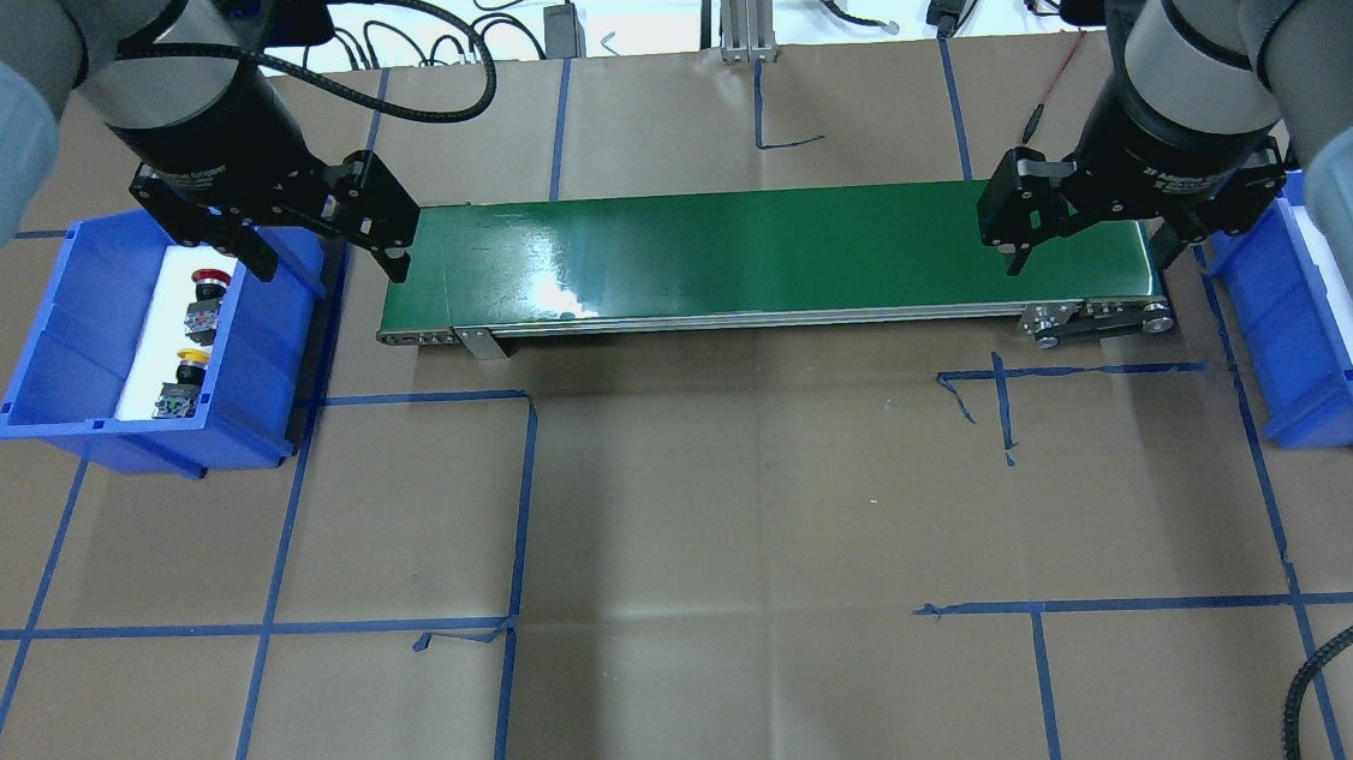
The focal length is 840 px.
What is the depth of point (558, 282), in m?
0.867
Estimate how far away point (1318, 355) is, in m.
0.758
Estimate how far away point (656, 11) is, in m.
1.227
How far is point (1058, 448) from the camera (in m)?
0.836
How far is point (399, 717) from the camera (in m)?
0.767
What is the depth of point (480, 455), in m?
0.871
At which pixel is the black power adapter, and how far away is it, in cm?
(565, 39), 120.0 cm
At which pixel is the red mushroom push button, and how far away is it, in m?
(210, 285), 0.899 m
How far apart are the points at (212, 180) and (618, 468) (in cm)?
48.8
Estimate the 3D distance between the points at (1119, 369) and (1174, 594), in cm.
23.2
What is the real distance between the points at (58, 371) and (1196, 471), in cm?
111.5
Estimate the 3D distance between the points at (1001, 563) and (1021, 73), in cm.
61.8
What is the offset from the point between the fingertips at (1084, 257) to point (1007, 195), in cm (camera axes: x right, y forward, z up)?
-7.4, -8.0, 2.1
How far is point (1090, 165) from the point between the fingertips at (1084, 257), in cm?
12.3
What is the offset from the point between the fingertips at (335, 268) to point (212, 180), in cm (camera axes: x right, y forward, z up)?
0.4, -13.8, 2.4
